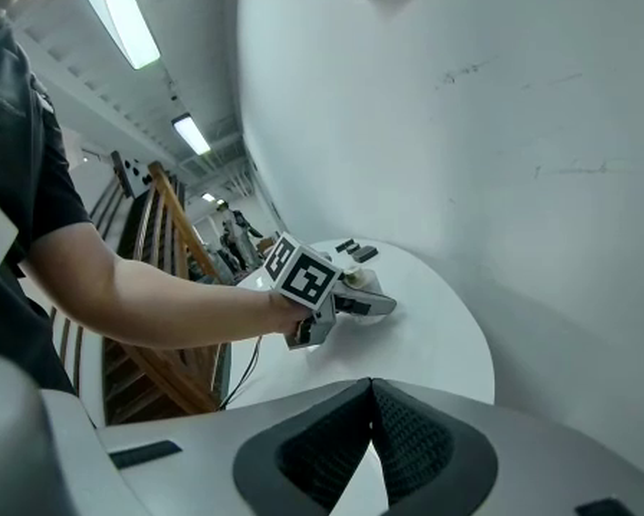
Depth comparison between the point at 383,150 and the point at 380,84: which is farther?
The point at 383,150, by depth.
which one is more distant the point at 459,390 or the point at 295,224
The point at 295,224 lies farther out.
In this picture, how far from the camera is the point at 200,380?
Approximately 1408 mm.
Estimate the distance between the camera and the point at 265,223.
The point at 265,223 sits about 4605 mm away.
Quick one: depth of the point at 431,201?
It's about 392 mm away.
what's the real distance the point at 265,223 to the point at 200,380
Straight line: 3567 mm.
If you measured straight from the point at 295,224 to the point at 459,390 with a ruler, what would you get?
Close to 2312 mm.
